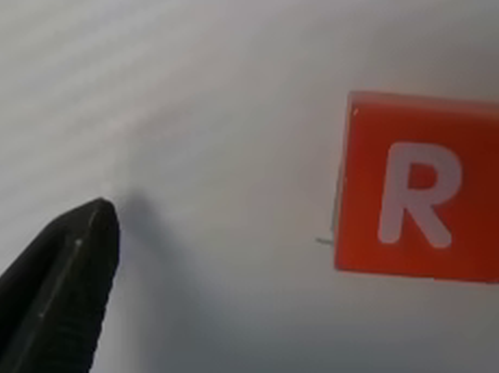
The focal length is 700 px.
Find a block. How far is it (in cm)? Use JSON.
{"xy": [437, 150], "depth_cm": 11.1}
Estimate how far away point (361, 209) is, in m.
0.116
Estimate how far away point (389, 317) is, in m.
0.140
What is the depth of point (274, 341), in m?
0.142
